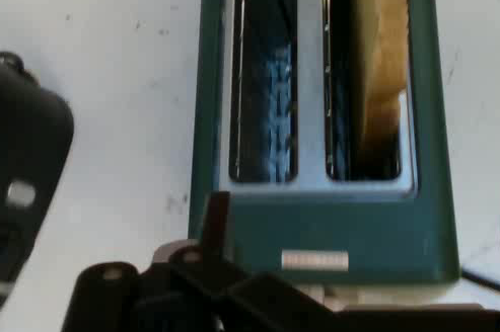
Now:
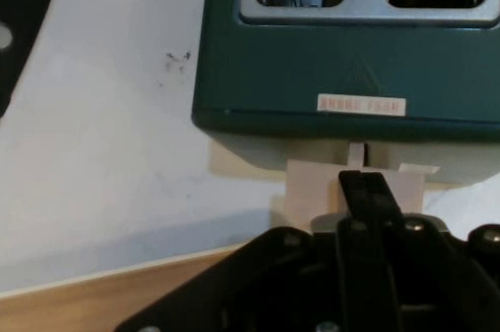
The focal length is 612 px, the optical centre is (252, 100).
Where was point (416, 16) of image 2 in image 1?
[350, 189]
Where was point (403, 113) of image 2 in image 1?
[346, 265]
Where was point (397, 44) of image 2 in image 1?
[338, 210]
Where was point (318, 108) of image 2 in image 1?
[282, 265]
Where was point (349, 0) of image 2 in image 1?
[300, 177]
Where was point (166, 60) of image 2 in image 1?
[167, 203]
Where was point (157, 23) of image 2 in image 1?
[158, 170]
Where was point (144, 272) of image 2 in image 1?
out of view
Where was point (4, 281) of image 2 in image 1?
out of view
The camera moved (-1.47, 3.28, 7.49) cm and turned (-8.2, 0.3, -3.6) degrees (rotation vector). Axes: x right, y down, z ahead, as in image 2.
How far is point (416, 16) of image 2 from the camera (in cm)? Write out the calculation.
In image 1: (350, 189)
Lens distortion: small
Corrected for the turn = (350, 189) rotated by (8.2, -0.3, 3.6) degrees = (343, 107)
Shift in y = 107 - 16 = 91 px
Pixels from centre = 107 - 100 = 7 px
Depth = (focal length * move down - pixels from centre * move ahead) / shift = (612 * 3.28 - 7 * 7.49) / 91 = (2007.36 - 52.43) / 91 = 1954.93 / 91 = 21.5 cm
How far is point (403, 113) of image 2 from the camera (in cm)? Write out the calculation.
In image 1: (346, 265)
Lens distortion: small
Corrected for the turn = (346, 265) rotated by (8.2, -0.3, 3.6) degrees = (333, 179)
Shift in x = 333 - 403 = -70 px
Pixels from centre = 333 - 252 = 81 px
Depth = (focal length * move right - pixels from centre * move ahead) / shift = (612 * (-1.47) - 81 * 7.49) / (-70) = (-899.64 - 606.69) / (-70) = -1506.33 / (-70) = 21.5 cm
